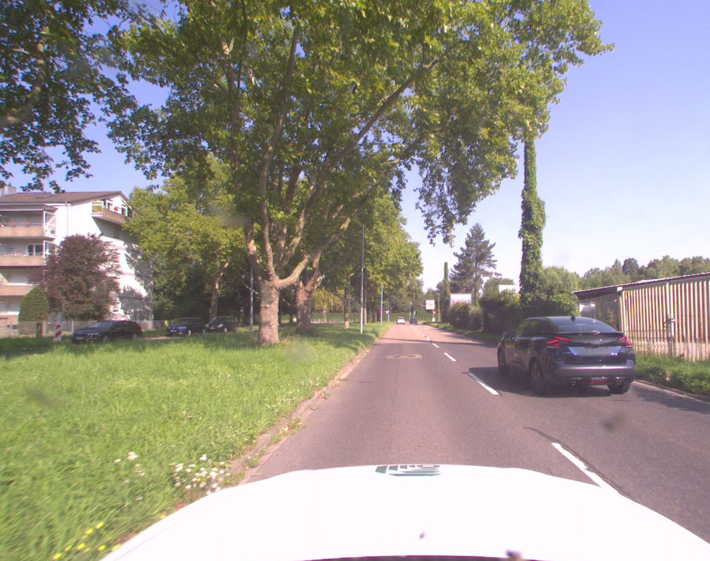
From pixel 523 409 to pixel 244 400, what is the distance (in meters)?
4.31

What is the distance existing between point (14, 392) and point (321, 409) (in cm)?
420

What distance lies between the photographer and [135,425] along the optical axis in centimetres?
447

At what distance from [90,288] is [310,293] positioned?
25.7 m

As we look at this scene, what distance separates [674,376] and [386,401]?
602 centimetres

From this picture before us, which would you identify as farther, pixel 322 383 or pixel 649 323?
pixel 649 323

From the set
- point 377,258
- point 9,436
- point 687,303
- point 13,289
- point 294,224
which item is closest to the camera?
point 9,436

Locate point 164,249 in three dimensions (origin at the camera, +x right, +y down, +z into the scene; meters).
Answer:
(-17.71, -2.74, 40.48)

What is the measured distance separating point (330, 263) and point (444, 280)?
47965mm

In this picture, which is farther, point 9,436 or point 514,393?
point 514,393

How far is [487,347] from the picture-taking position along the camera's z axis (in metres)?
19.2

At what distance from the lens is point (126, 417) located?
4.84m

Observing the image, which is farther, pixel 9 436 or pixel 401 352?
pixel 401 352

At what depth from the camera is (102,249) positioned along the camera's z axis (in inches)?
1516

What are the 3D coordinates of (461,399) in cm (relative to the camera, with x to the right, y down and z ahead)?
(197, 215, 692)

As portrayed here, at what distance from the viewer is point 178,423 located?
14.5ft

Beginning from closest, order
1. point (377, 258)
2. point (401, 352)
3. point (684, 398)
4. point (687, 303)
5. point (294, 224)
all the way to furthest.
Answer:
point (684, 398), point (687, 303), point (294, 224), point (401, 352), point (377, 258)

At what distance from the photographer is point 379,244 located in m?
32.3

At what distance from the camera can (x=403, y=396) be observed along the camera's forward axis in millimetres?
7509

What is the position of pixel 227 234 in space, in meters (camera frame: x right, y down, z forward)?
(-12.20, -4.33, 41.38)

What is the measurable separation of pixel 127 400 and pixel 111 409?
656 millimetres

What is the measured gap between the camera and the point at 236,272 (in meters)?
61.4

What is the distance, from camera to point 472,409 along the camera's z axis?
612cm
